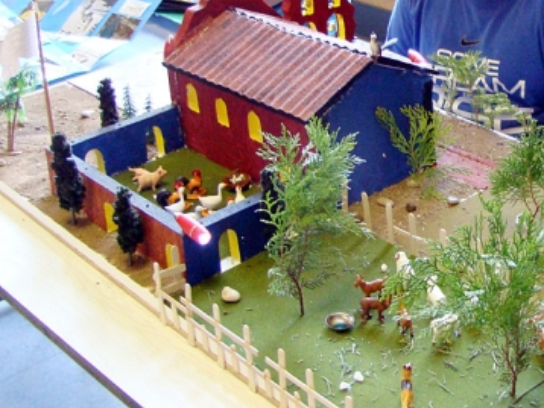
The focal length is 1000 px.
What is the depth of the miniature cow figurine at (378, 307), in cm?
143.0
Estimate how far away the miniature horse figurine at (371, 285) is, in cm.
146.2
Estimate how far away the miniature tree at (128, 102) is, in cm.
200.0
